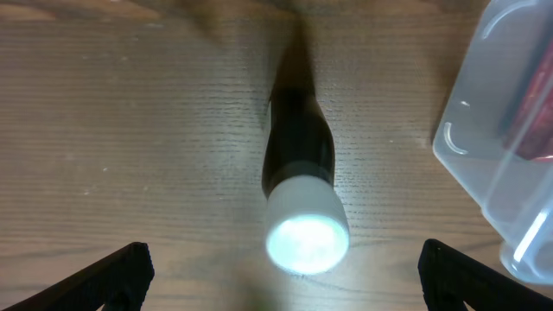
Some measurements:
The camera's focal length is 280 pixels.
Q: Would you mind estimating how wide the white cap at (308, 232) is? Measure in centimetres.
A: 2.7 centimeters
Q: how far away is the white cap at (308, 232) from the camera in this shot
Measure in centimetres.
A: 9.2 centimeters
